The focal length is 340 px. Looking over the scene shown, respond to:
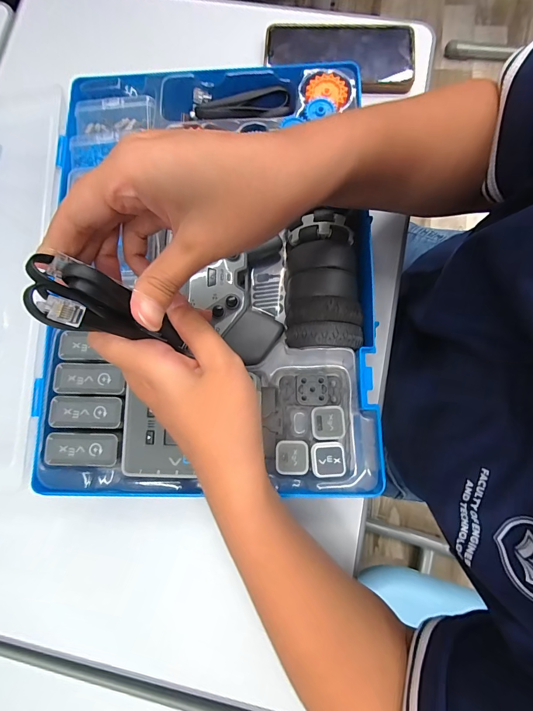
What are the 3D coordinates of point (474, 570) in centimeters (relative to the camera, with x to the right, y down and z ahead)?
(12.5, 13.0, 20.2)

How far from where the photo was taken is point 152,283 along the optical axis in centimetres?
16.5

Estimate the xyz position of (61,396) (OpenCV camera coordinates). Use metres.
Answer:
(-0.157, 0.031, 0.256)

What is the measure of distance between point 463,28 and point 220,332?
1.39 meters

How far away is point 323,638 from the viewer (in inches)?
8.05

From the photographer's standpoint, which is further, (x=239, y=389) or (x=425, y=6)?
(x=425, y=6)

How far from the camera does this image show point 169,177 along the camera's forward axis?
136 millimetres

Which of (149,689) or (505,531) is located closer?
(505,531)

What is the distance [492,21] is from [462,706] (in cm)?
161.1

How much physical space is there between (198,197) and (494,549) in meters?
0.26

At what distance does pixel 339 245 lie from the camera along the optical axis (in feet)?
0.90

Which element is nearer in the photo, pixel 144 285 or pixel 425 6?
pixel 144 285

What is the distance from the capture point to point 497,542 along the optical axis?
0.665 ft

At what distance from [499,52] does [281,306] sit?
49.62 inches

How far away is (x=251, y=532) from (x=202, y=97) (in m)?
0.36

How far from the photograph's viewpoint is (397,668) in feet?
0.73

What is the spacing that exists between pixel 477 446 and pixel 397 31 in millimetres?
431

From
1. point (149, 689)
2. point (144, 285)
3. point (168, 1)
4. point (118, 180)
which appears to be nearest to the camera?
point (118, 180)

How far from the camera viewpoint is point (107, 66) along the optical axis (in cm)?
44.7

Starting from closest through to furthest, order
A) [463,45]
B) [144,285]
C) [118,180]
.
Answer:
[118,180]
[144,285]
[463,45]

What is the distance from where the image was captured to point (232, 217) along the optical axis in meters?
0.15

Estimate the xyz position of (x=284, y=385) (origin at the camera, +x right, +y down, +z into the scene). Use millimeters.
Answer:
(15, 24, 277)

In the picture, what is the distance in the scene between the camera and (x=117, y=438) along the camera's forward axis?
0.823 feet
